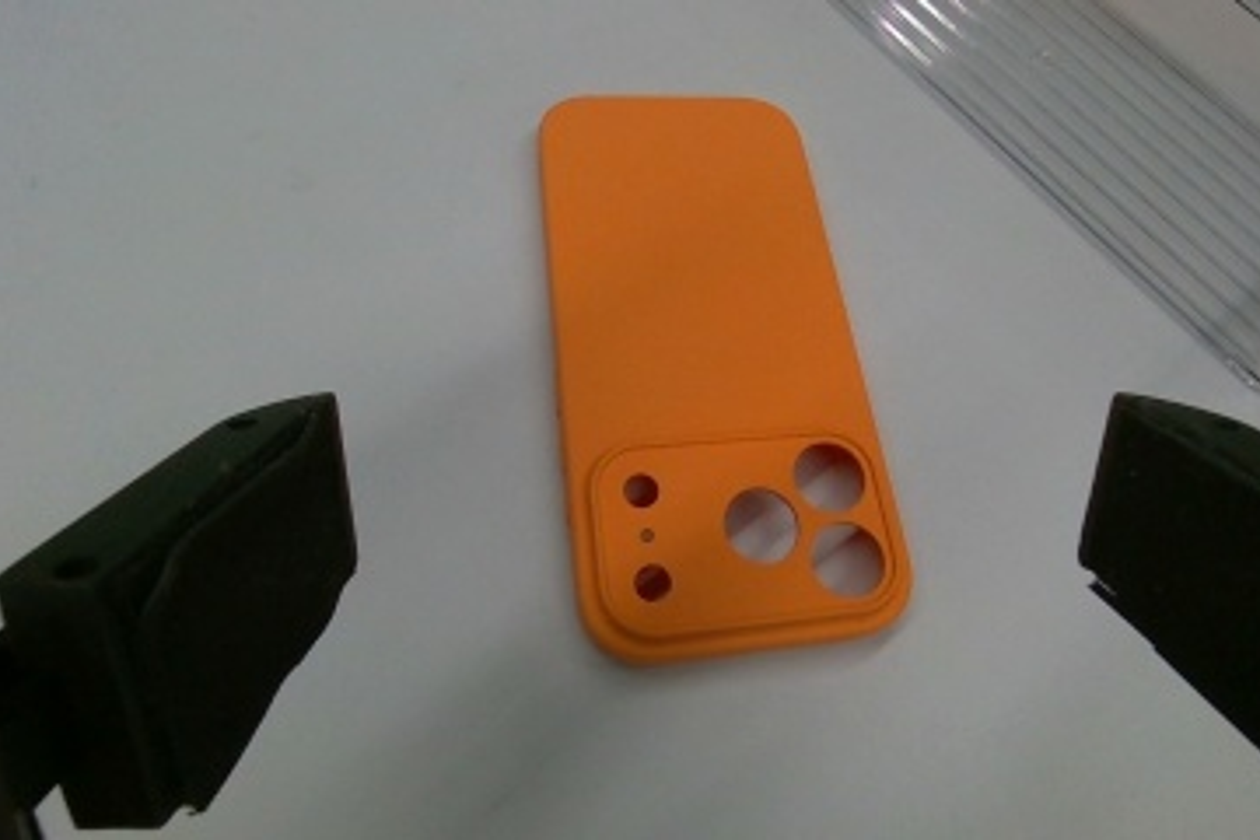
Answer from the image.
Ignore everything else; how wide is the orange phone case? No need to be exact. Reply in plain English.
Looks like 0.07 meters.
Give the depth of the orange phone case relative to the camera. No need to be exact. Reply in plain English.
That's 0.19 meters.
